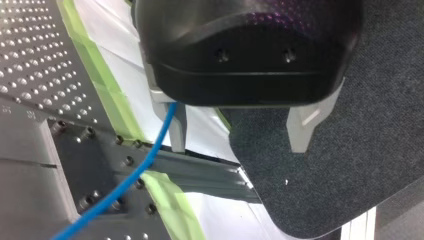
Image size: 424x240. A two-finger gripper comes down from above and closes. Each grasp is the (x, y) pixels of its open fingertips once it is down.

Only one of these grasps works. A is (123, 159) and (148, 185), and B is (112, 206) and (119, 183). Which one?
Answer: A

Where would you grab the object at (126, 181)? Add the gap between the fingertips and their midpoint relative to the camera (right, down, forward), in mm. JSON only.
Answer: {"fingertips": [[103, 182], [128, 206]], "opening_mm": 29, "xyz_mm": [-83, 54, 255]}

